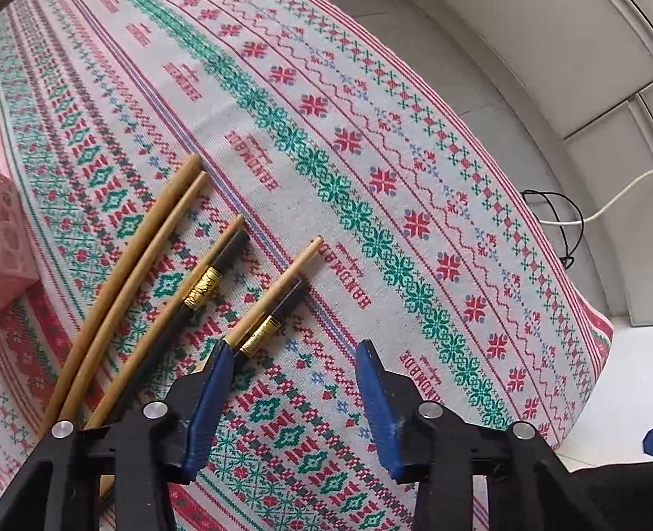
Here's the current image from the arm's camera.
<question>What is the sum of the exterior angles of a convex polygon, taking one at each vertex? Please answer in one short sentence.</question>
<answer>The exterior angles sum to 360 degrees.</answer>
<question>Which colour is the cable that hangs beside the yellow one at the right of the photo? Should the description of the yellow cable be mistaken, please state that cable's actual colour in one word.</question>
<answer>White</answer>
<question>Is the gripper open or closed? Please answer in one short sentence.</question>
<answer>The gripper is open.</answer>
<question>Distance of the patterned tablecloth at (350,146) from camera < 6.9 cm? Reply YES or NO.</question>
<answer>NO.</answer>
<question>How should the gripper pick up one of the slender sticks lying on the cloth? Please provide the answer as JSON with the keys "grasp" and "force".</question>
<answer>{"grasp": "close the jaws across the stick near its middle", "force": "gentle"}</answer>
